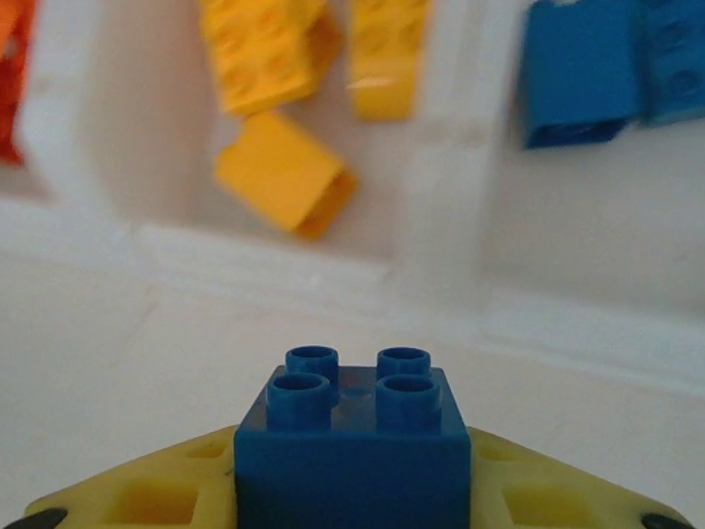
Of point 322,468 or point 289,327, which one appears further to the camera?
point 289,327

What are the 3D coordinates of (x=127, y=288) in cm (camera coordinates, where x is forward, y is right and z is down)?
(23.9, -10.2, 1.1)

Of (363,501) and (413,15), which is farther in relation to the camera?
(413,15)

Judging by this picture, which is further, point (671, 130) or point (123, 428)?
point (123, 428)

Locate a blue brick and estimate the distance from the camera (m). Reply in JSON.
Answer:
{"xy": [353, 460], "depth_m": 0.070}

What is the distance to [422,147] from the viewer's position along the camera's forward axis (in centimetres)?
13.1

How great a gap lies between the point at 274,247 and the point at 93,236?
2.74 inches

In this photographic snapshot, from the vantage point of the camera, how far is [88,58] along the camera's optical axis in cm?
15.7

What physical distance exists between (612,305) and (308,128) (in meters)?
0.133

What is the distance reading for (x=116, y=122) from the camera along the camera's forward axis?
171mm

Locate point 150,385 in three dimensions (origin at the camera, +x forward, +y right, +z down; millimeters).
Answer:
(234, -90, 54)

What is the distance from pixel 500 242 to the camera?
0.660 feet

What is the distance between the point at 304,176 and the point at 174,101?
0.061 meters

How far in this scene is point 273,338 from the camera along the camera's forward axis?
222 millimetres

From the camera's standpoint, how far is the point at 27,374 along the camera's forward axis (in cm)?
24.9

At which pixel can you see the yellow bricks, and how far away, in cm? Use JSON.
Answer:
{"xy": [295, 49], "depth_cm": 17.8}

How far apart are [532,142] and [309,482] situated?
0.510ft

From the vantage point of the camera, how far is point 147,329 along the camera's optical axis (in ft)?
0.772

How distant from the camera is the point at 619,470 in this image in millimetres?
189
